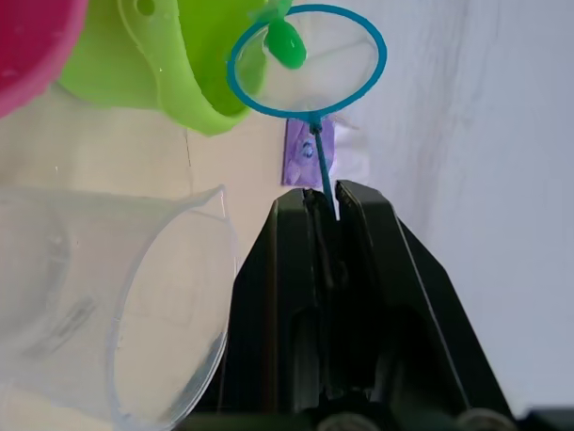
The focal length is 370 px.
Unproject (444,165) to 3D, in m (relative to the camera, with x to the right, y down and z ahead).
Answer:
(0.289, -0.092, 0.667)

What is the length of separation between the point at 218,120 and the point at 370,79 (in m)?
0.073

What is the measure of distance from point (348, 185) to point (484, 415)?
4.9 centimetres

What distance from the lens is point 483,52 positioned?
58.6 cm

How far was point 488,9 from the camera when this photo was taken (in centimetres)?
56.6

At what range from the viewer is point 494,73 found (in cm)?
59.3

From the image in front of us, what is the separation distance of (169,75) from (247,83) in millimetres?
33

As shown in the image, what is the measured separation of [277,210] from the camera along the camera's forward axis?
7.6cm

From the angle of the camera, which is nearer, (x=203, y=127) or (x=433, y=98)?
(x=203, y=127)

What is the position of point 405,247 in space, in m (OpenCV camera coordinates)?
(0.021, 0.005, 0.064)

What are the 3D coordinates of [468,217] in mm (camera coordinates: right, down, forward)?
(340, 4, 684)

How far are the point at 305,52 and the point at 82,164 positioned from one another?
0.505ft

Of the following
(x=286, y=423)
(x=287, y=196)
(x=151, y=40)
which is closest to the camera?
(x=286, y=423)

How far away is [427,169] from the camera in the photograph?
680 millimetres

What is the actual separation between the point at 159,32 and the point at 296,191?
101 mm

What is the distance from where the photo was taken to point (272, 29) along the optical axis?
162 mm

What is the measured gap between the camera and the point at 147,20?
144 millimetres

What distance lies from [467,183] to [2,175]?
67.3 cm

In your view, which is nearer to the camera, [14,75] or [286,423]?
[286,423]

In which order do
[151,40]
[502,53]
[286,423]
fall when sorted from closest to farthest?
1. [286,423]
2. [151,40]
3. [502,53]

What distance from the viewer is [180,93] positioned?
16.0 centimetres

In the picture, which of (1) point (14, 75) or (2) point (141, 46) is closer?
(1) point (14, 75)

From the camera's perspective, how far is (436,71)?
619 mm
